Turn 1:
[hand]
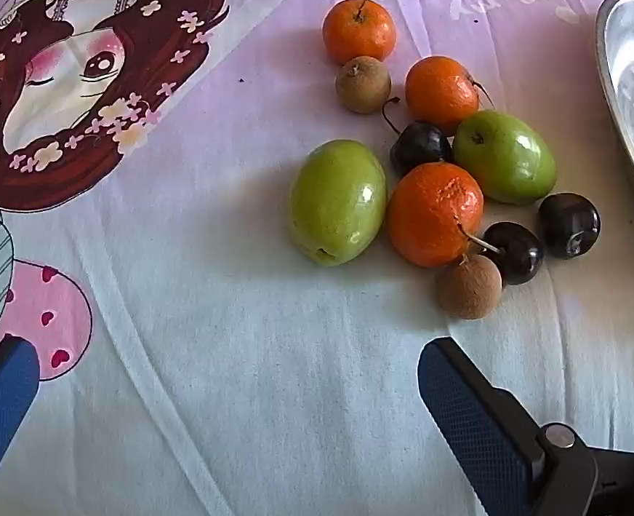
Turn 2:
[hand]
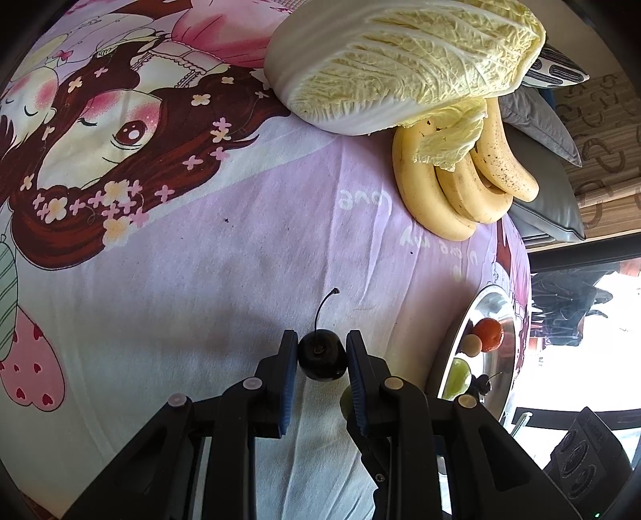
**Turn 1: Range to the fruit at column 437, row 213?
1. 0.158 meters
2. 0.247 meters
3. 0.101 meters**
1

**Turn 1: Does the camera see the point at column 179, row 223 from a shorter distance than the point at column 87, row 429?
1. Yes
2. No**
2

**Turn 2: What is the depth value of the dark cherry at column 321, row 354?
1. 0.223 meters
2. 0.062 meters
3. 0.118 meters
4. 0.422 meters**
3

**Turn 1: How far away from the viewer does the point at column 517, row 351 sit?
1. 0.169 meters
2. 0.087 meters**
1

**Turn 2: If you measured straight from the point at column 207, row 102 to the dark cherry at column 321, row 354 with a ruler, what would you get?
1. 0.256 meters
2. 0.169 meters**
2

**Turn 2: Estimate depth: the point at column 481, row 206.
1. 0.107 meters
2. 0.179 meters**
2

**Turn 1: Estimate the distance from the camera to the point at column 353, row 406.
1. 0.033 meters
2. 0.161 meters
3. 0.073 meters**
2

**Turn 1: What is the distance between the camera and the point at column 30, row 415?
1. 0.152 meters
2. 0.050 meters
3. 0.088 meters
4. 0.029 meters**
1

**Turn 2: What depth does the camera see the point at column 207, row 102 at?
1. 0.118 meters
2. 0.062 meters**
1

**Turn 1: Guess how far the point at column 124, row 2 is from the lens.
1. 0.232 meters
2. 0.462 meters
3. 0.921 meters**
1

